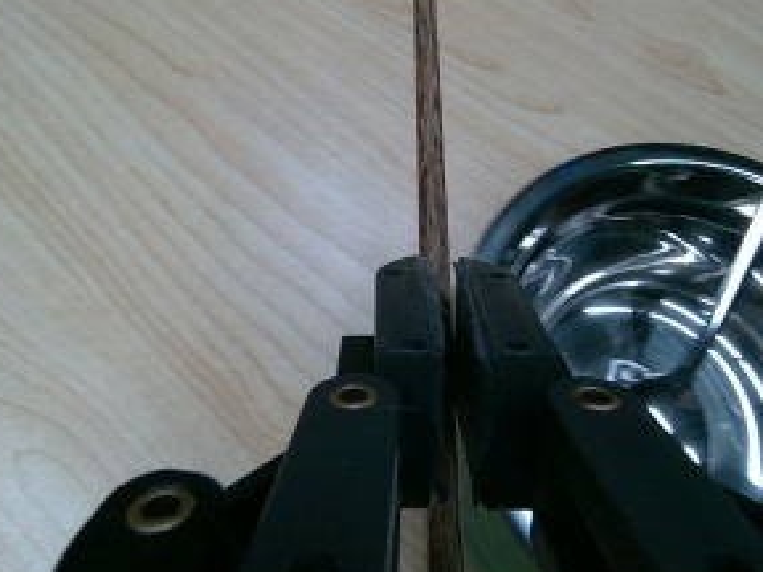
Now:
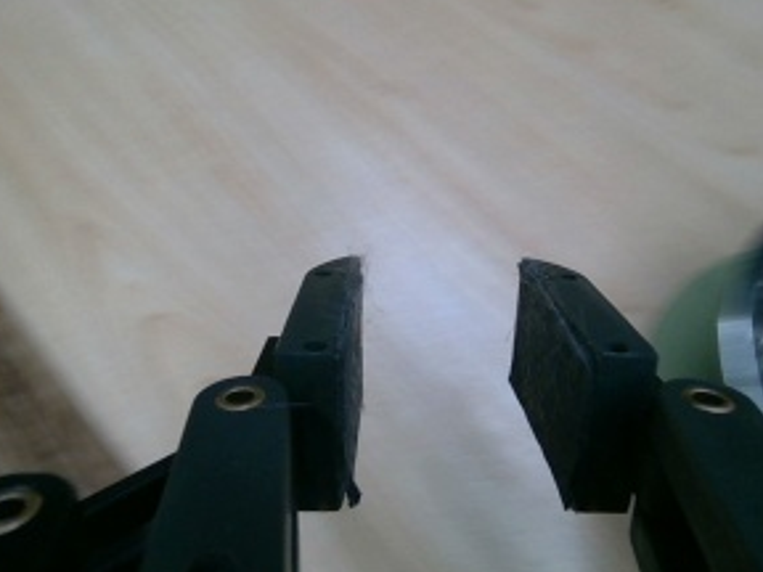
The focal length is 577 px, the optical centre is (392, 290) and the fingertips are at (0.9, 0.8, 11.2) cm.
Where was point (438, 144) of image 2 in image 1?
[239, 127]
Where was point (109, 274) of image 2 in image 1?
out of view
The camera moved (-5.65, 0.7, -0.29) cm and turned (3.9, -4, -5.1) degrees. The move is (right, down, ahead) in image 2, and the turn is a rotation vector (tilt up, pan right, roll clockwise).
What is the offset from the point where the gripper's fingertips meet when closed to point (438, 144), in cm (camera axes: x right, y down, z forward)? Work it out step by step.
In image 1: (239, 127)
Lens distortion: small
With the camera's turn undone = (239, 127) rotated by (-3.9, 4, 5.1) degrees = (296, 160)
Disparity in x = 296 - 438 = -142 px
Pixels from centre = 296 - 392 = -96 px
Depth = (focal length * move right - pixels from centre * move ahead) / disparity = (577 * (-5.65) - (-96) * (-0.29)) / (-142) = (-3260.05 - 27.84) / (-142) = -3287.89 / (-142) = 23.2 cm
Right of the camera = (x - centre x) * depth / focal length = (438 - 392) * 23.2 / 577 = 1.8 cm
Down from the camera = (y - centre y) * depth / focal length = (144 - 290) * 23.2 / 577 = -5.9 cm
Offset = (right, down, depth) - fingertips = (1.8, -5.9, 23.2) - (0.9, 0.8, 11.2) = (0.9, -6.7, 12.0) cm
Between the fingers? no
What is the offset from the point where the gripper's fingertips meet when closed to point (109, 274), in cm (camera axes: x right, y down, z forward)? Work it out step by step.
In image 1: out of view, so can't triangulate
Estimated depth ~ 19.3 cm
Right of the camera = (x - centre x) * depth / focal length = (109 - 392) * 19.3 / 577 = -9.5 cm
Down from the camera = (y - centre y) * depth / focal length = (274 - 290) * 19.3 / 577 = -0.5 cm
Offset = (right, down, depth) - fingertips = (-9.5, -0.5, 19.3) - (0.9, 0.8, 11.2) = (-10.4, -1.3, 8.1) cm
Between the fingers? no
